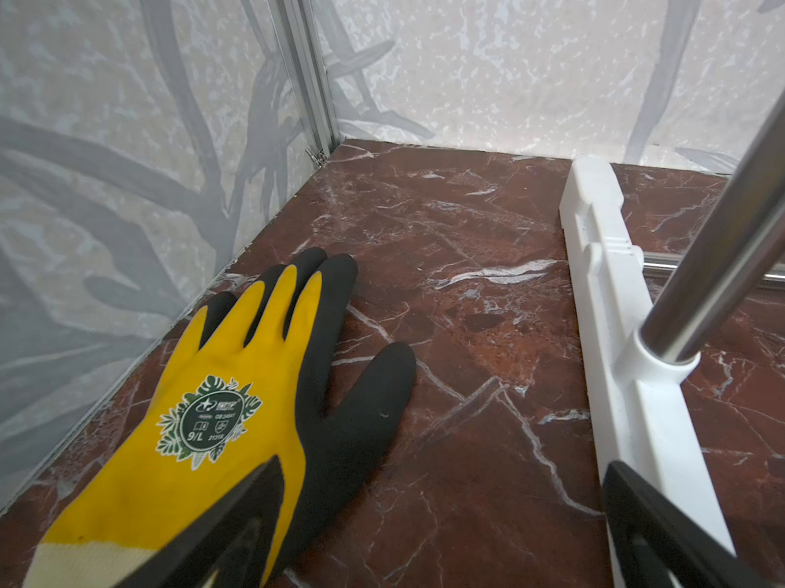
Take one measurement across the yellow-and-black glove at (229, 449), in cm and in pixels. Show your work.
Real span ≈ 10.5 cm
Opposite edges: (153, 397), (332, 519)
Span in the image = √((332 − 153)² + (519 − 397)²) = 217 px
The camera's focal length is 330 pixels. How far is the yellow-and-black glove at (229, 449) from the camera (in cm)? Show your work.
Depth = focal length × real span / span in the image = 330 × 10.5 / 217 = 16.0 cm
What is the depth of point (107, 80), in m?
0.224
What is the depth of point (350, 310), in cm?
23.3
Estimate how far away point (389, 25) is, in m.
0.357
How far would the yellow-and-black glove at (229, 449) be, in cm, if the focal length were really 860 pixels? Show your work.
Depth = focal length × real span / span in the image = 860 × 10.5 / 217 = 41.6 cm
